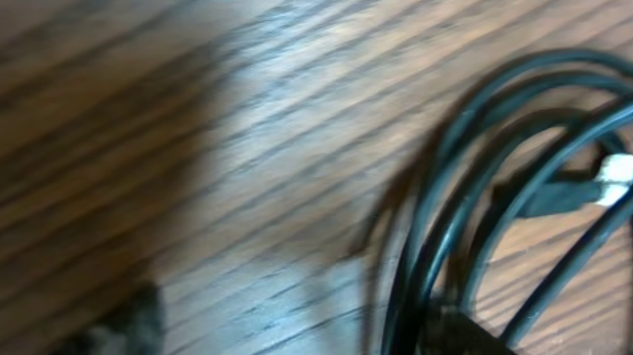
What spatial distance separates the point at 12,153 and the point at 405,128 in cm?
8.5

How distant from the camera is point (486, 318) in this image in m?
0.134

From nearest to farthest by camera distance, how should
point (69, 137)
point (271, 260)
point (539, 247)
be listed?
1. point (69, 137)
2. point (271, 260)
3. point (539, 247)

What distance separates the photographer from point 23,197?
0.265 feet

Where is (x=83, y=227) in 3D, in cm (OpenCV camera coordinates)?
(-4.8, 1.0, 8.6)

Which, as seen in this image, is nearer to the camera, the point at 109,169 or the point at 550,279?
the point at 109,169

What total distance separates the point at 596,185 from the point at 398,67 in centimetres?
7.4

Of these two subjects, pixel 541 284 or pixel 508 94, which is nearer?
pixel 508 94

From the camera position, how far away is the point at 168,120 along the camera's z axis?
8.6 centimetres

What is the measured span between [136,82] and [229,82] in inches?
0.72

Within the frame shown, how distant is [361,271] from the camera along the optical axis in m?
0.113

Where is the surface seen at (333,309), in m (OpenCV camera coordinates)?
(0.004, 0.034, 0.114)

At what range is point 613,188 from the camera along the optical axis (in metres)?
0.131

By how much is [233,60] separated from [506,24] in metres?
0.070

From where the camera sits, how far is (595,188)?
0.129 meters

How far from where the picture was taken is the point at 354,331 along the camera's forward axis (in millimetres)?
118

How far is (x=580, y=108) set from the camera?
0.124 m

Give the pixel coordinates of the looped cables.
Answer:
[492, 195]
